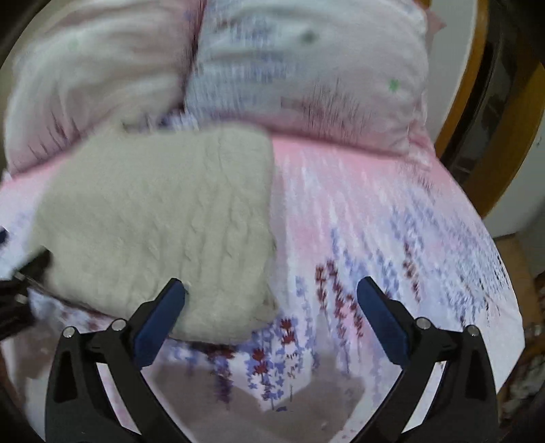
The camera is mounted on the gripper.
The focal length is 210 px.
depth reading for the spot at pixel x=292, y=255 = 178 mm.
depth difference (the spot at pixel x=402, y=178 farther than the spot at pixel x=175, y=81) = 48 mm.
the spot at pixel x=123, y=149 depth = 178 mm.
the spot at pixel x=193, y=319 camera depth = 103 mm.
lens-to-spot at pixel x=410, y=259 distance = 193 mm.
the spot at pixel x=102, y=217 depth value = 125 mm.
